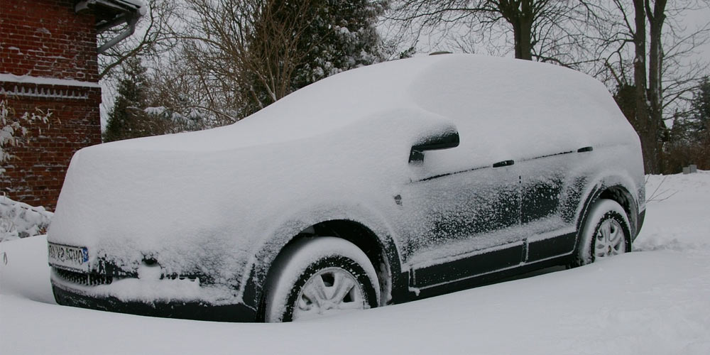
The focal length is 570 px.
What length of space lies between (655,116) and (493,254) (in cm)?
1760

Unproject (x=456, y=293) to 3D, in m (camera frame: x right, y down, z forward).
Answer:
(0.61, 0.70, 3.46)

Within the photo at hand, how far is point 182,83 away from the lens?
18234mm

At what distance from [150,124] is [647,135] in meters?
21.4

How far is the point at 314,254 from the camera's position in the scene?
9.52 ft

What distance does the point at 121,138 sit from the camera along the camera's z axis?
33031mm

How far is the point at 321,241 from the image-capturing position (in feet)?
9.76

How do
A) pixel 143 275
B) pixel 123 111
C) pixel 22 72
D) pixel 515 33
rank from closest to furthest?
pixel 143 275 → pixel 22 72 → pixel 515 33 → pixel 123 111

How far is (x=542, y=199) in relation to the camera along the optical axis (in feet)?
13.4

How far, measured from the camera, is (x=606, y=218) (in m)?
4.57

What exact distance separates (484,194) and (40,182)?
8.58 metres

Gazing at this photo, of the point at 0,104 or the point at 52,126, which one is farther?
the point at 52,126

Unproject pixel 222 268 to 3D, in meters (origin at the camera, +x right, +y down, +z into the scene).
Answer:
(-0.64, 0.44, 2.76)

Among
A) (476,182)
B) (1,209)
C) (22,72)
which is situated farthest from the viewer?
(22,72)

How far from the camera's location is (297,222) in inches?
114

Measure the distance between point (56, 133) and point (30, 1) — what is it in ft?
7.36

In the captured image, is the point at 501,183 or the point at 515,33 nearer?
the point at 501,183

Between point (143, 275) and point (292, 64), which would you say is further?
point (292, 64)

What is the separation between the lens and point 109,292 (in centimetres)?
284

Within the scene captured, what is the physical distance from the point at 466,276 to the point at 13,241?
4187 millimetres

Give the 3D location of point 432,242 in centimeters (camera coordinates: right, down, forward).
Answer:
(47, 39, 346)

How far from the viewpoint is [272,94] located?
12750 millimetres

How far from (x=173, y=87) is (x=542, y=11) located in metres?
12.6
